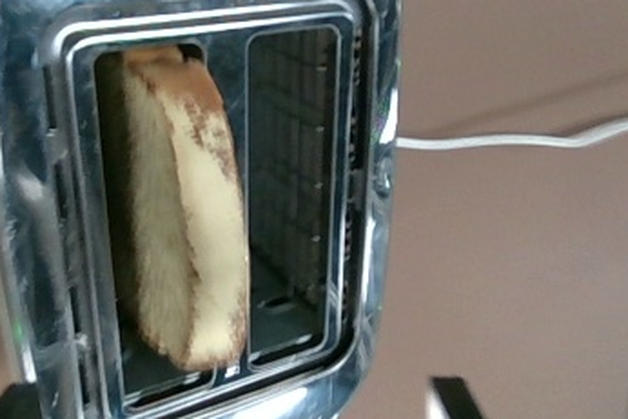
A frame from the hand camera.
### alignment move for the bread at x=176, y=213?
left: 2.1 centimetres, then up: 3.3 centimetres

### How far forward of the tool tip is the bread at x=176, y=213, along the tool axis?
4.7 centimetres

